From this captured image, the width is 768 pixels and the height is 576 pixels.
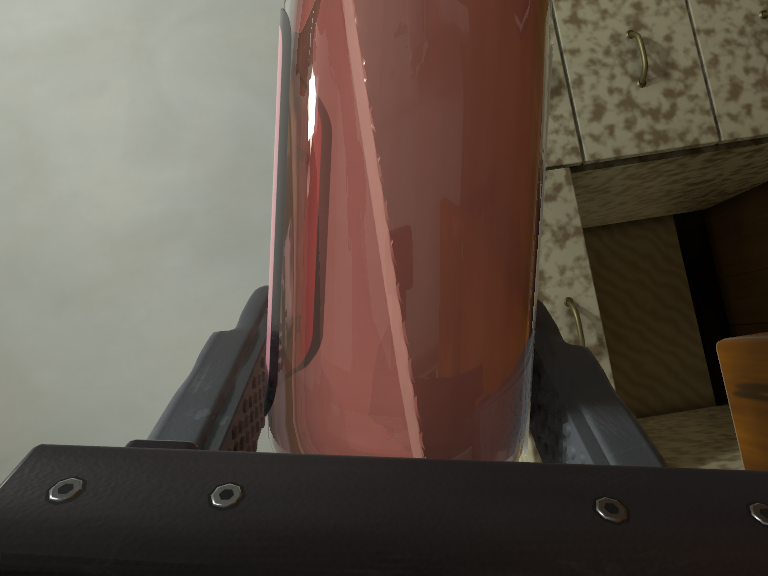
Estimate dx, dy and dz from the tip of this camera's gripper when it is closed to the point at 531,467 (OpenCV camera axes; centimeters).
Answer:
(1.7, 1.6, -8.9)

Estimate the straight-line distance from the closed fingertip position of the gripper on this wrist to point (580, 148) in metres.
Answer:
0.800

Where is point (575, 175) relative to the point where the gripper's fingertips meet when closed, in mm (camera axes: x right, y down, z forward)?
(319, -200, 713)

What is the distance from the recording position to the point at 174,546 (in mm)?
61

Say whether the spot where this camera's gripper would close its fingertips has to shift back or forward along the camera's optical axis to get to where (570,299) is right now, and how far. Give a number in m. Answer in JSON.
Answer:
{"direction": "forward", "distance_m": 0.649}

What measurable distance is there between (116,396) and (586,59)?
4.339ft

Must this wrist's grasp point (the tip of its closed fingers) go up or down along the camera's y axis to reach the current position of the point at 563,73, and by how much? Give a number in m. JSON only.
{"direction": "up", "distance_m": 0.366}

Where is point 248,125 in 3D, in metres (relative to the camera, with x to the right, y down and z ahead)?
(-0.377, -0.452, 1.444)

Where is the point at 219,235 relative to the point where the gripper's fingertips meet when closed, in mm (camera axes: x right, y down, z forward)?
(-449, -152, 1242)

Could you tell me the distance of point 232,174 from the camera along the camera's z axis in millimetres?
1427

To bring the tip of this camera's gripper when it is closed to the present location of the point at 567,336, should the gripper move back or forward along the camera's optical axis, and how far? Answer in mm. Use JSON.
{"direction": "forward", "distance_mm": 645}

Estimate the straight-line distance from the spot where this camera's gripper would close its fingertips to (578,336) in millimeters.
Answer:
690

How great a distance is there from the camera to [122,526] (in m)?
0.063

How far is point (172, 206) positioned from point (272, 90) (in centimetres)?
42.6

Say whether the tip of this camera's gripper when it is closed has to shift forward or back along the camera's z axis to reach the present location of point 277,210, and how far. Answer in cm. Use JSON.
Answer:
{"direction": "back", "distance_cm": 4.8}

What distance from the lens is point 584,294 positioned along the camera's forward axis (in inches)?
32.15

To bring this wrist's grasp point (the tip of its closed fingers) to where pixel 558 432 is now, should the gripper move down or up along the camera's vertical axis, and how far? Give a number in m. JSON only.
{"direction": "down", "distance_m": 0.021}

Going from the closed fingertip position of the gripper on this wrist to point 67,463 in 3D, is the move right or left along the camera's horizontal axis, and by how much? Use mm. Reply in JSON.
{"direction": "left", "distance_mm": 48}

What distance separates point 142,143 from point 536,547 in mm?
1597

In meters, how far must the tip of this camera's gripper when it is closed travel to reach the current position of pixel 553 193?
0.743
